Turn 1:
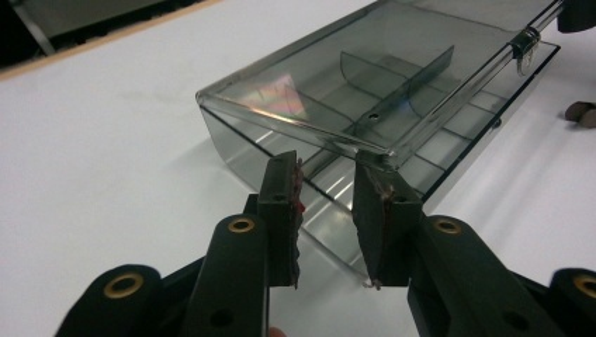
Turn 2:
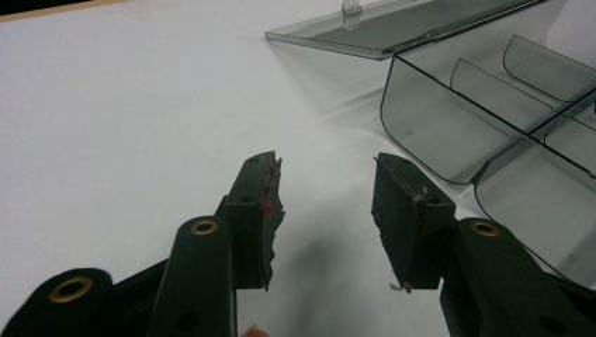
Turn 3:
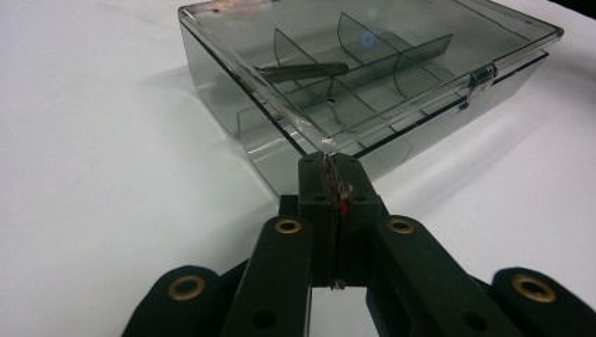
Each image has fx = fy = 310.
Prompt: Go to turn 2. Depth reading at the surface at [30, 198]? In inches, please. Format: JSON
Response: {"estimate_in": 5.5}

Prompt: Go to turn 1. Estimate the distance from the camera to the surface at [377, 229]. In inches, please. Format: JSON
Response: {"estimate_in": 3.2}

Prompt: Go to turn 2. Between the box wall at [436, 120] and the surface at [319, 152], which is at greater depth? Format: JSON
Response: {"estimate": "surface at [319, 152]"}

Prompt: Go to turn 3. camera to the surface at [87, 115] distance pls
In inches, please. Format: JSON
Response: {"estimate_in": 6.8}

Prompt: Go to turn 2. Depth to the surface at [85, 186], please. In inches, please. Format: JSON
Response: {"estimate_in": 5.7}

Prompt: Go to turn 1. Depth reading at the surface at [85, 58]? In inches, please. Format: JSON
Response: {"estimate_in": 12.5}

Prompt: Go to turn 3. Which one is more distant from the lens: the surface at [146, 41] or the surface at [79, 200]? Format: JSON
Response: {"estimate": "surface at [146, 41]"}

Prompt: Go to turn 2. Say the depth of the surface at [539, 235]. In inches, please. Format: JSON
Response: {"estimate_in": 5.2}

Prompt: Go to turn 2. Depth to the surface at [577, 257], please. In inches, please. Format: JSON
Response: {"estimate_in": 4.9}

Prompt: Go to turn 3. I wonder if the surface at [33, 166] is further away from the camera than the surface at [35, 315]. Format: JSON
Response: {"estimate": true}

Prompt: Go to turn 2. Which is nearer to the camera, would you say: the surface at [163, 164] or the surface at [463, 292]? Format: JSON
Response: {"estimate": "surface at [463, 292]"}

